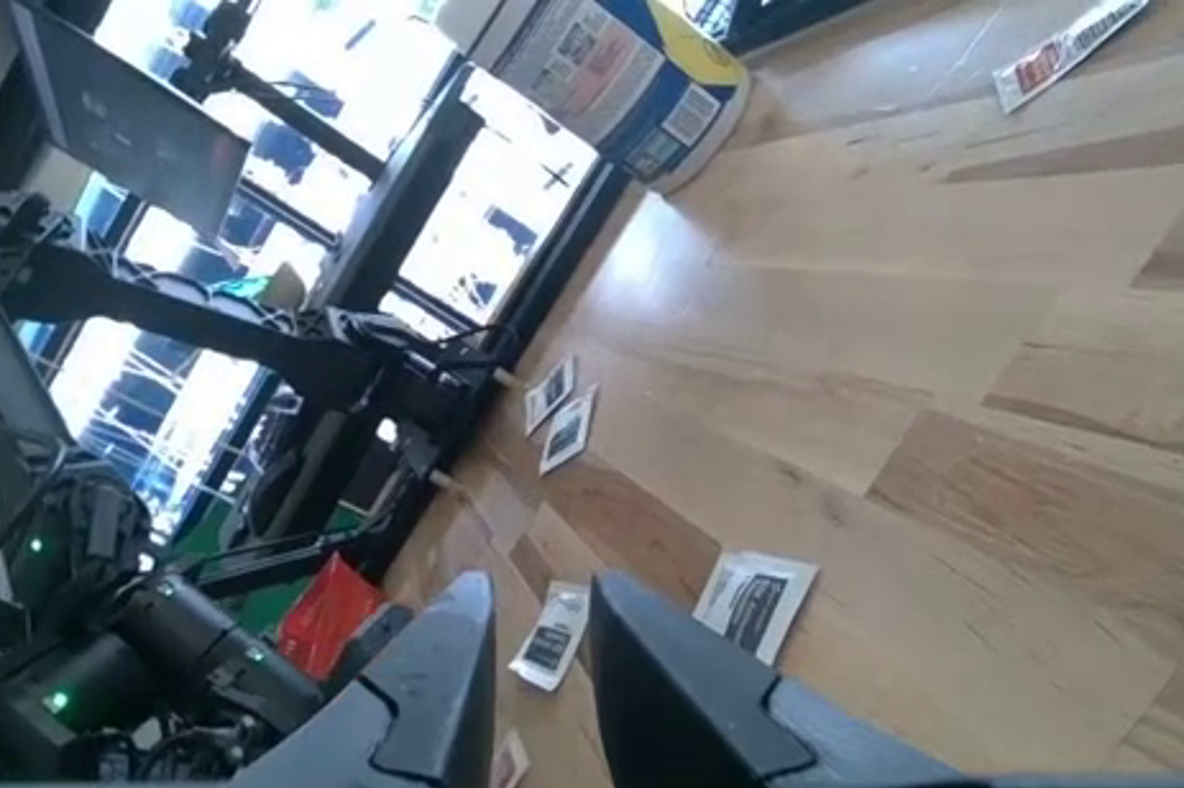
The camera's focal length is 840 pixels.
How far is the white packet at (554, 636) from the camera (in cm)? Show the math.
Real size ≈ 5.4 cm
Opposite edges: (532, 681), (580, 587)
Size in the image = √((580 - 532)² + (681 - 587)²) = 106 px
Depth = focal length · real size / size in the image = 840 · 5.4 / 106 = 42.8 cm
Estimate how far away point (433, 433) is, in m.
0.751
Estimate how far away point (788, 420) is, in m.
0.356
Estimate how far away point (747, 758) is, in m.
0.061
